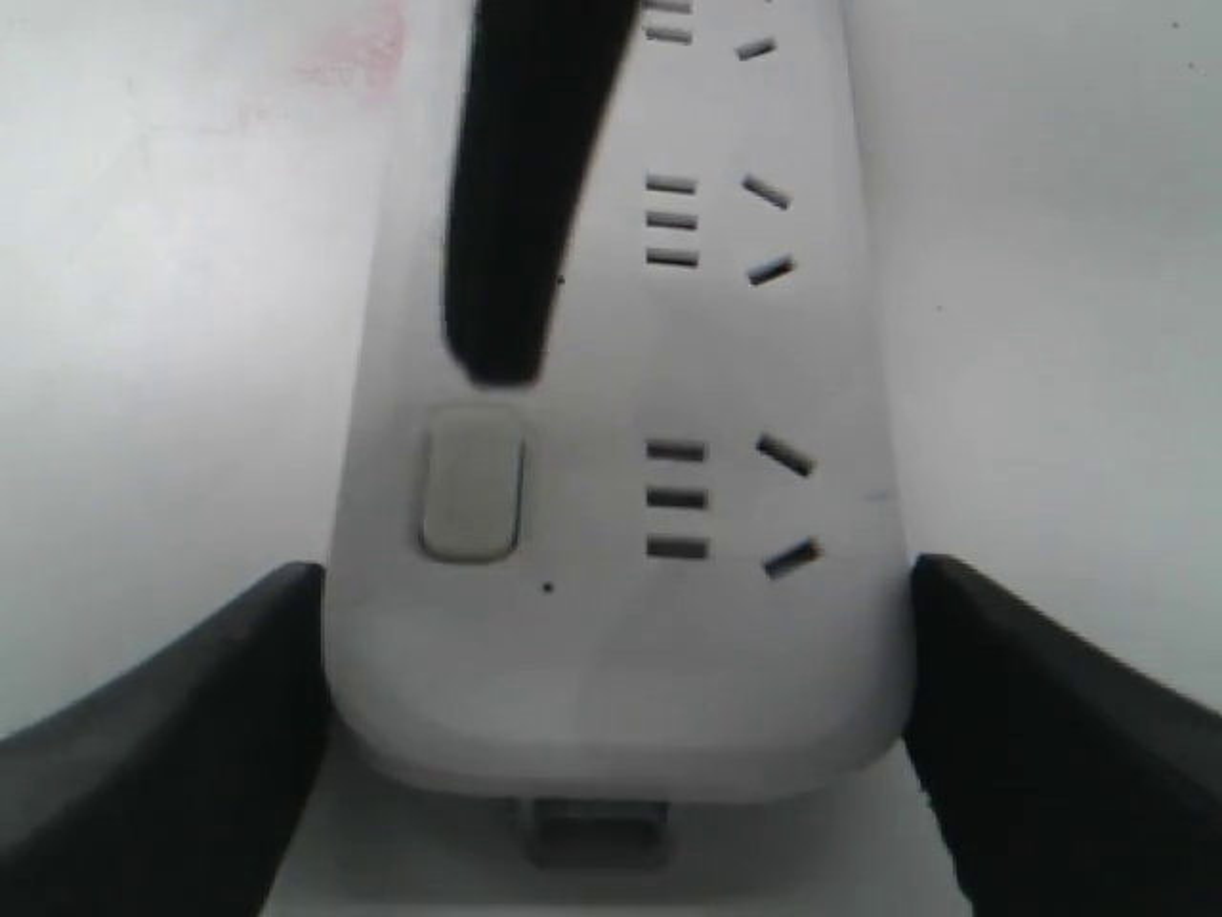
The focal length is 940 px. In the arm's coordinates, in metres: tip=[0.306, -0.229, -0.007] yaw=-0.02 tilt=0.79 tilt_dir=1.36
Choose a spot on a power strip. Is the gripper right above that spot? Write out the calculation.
Power strip: at (631, 633)
Going straight down, the gripper lands at: (620, 666)
Gap right in the image ~ -0.003 m
Gap up in the image ~ 0.000 m
Image right, in the arm's axes = (cos(yaw), sin(yaw)) = (cos(-0.02), sin(-0.02)) = (1.000, -0.020)
Image up, in the arm's axes = (-sin(yaw), cos(yaw)) = (0.020, 1.000)
Move = gap right * image right + gap up * image up = -0.003 * (1.000, -0.020) + 0.000 * (0.020, 1.000) = (-0.003, 0.000) m
Goal = tip + move = (0.306, -0.229) + (-0.003, 0.000) = (0.303, -0.229) m
Length of the move = sqrt((-0.003)**2 + 0.000**2) = 0.003 m
Lined up (within 0.02 m)? 0.003 < 0.02, so yes
